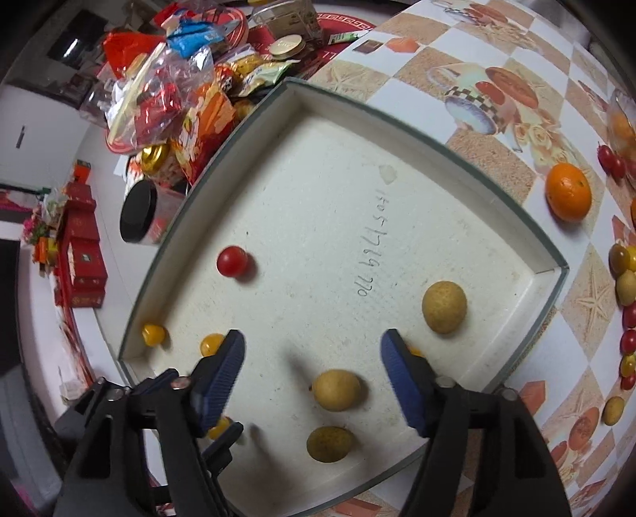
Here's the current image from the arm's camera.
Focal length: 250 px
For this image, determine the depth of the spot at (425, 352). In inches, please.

4.9 inches

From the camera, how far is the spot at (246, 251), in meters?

0.165 meters

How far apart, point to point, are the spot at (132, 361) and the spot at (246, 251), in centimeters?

17.6 centimeters

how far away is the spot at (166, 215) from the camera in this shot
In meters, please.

0.298 meters

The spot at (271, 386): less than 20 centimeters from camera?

Yes

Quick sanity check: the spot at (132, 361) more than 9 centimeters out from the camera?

Yes

